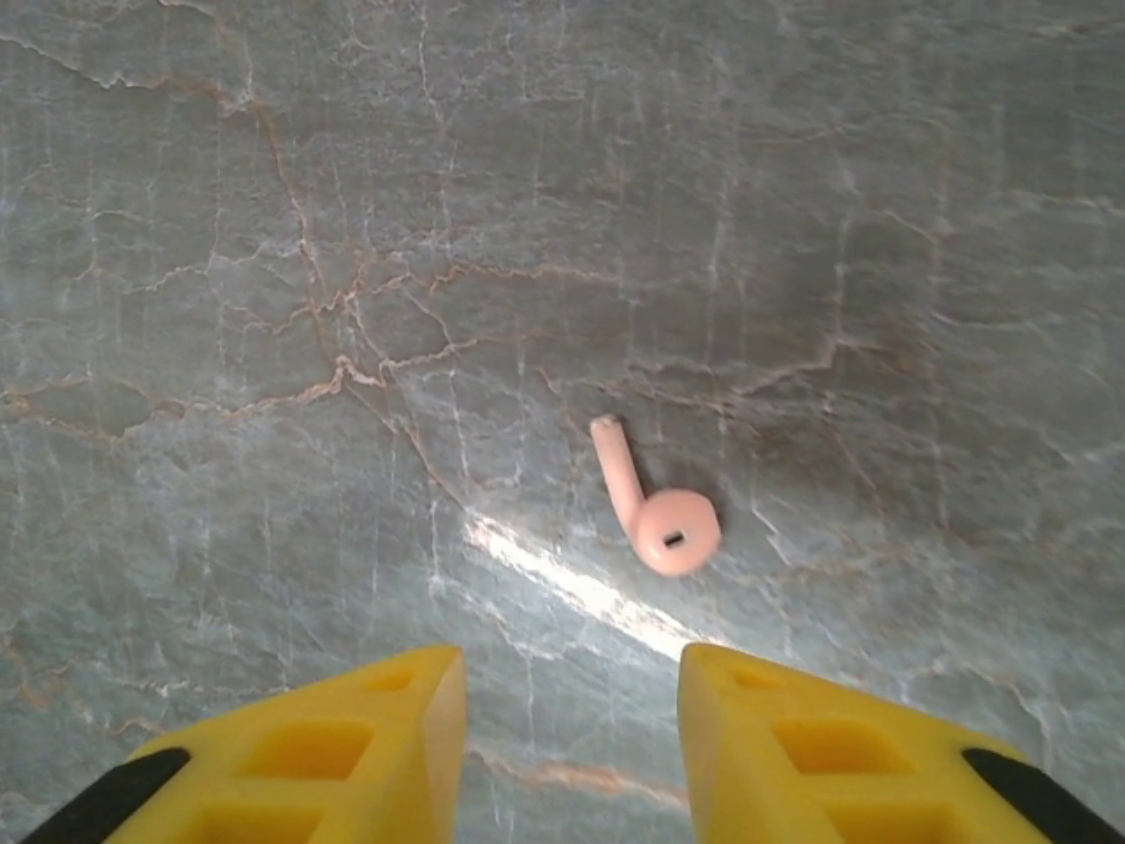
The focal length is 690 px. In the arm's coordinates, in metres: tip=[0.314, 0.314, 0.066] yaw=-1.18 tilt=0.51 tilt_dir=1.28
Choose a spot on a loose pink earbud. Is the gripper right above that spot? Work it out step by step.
Loose pink earbud: pixel (656, 514)
Going straight down, the gripper lands at: (650, 581)
Gap right in the image ≈ 0.001 m
Gap up in the image ≈ 0.013 m
Image right, in the arm's axes = (cos(yaw), sin(yaw)) = (cos(-1.18), sin(-1.18)) = (0.381, -0.925)
Image up, in the arm's axes = (-sin(yaw), cos(yaw)) = (0.925, 0.381)
Move = gap right × image right + gap up × image up = 0.001 × (0.381, -0.925) + 0.013 × (0.925, 0.381) = (0.012, 0.004) m
Goal = tip + move = (0.314, 0.314) + (0.012, 0.004) = (0.326, 0.318) m
Length of the move = √(0.012² + 0.004²) = 0.013 m
Lined up (within 0.02 m)? 0.013 < 0.02, so yes
